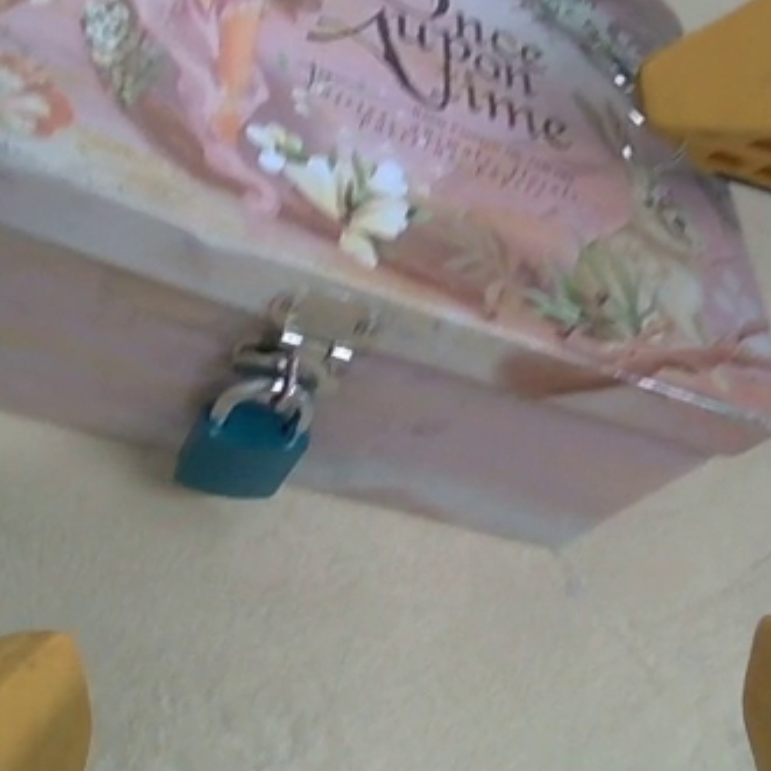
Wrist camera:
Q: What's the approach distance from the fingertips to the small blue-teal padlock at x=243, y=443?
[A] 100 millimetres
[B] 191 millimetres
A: A
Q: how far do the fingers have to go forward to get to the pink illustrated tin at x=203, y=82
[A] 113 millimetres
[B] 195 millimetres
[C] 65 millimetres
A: A
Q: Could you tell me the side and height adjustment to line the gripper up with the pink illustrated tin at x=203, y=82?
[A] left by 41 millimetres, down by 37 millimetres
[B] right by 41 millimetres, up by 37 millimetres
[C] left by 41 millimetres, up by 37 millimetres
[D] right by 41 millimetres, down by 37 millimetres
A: C
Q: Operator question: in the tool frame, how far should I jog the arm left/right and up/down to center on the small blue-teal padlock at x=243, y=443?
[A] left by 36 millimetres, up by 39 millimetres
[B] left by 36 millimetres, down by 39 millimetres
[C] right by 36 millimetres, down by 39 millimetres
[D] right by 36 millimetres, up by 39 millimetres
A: B
